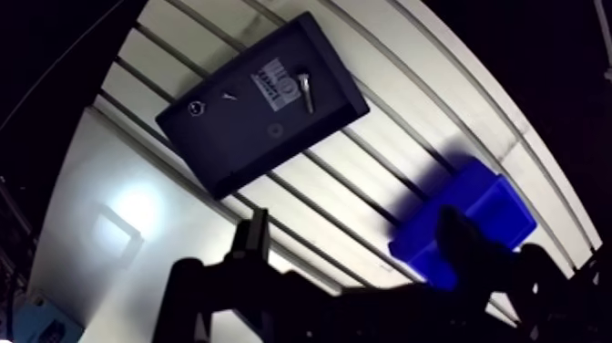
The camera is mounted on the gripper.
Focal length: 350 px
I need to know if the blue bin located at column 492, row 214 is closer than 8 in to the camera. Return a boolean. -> False
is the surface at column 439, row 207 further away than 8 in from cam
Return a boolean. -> True
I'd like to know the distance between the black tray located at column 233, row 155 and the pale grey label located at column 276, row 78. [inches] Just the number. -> 4.1
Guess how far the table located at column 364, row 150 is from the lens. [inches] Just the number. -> 16.2
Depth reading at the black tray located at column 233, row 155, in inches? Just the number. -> 16.3
